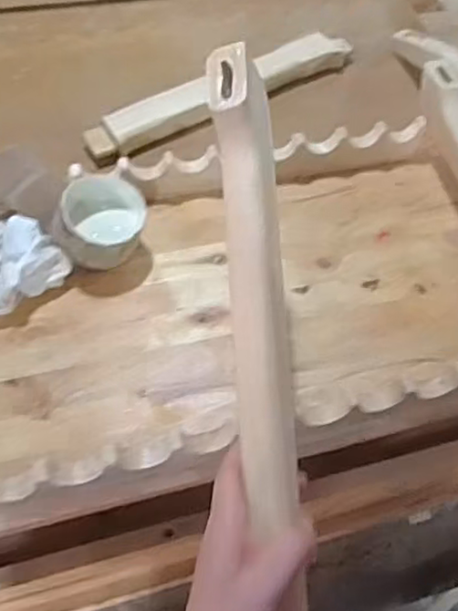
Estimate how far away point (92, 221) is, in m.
0.609
